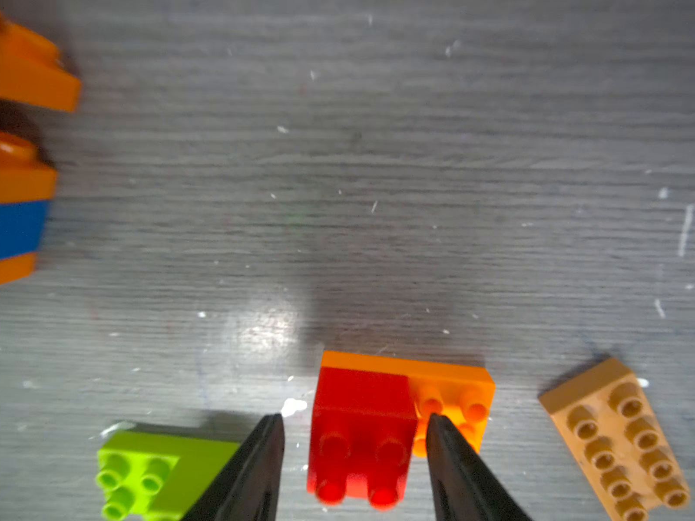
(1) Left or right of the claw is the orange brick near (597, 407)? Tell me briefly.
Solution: right
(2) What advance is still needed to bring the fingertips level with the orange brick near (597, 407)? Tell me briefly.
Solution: Something like 1.0 centimeters.
